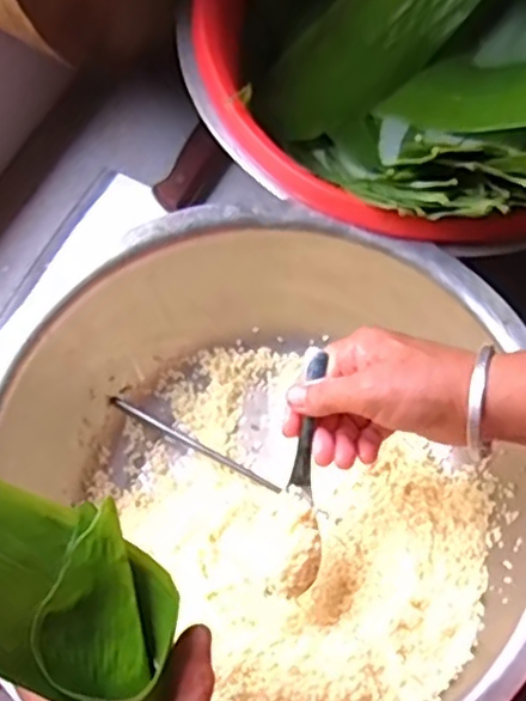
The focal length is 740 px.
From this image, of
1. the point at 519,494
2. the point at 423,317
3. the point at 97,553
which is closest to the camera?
the point at 97,553

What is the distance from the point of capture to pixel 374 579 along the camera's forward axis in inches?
17.94

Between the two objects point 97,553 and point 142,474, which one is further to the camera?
point 142,474

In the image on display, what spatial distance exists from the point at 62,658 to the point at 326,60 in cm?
50.2

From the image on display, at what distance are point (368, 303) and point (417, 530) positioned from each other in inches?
6.46

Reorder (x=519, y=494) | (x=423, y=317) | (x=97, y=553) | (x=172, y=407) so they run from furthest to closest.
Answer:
(x=172, y=407), (x=423, y=317), (x=519, y=494), (x=97, y=553)

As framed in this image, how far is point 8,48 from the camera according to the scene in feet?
1.869

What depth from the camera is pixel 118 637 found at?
0.330 metres

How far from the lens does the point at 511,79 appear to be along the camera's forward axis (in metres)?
0.632

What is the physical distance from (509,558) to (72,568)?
0.269 m

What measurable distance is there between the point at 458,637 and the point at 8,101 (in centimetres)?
48.3

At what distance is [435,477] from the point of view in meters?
0.518

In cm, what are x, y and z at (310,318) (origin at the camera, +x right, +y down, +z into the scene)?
(3.6, -2.0, 56.4)

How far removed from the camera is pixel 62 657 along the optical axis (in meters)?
0.317

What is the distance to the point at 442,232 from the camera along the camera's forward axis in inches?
19.23

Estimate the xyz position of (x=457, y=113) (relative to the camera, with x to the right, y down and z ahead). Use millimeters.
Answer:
(155, -182, 622)

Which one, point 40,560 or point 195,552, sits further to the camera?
point 195,552

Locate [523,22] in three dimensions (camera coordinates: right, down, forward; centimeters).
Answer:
(21.1, -25.7, 64.2)

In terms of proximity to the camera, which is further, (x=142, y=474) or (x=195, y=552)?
(x=142, y=474)

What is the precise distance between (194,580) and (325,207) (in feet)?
0.843

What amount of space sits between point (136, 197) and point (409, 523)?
347mm

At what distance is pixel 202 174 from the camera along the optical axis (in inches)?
24.76

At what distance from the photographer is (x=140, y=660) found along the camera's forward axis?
0.329 m
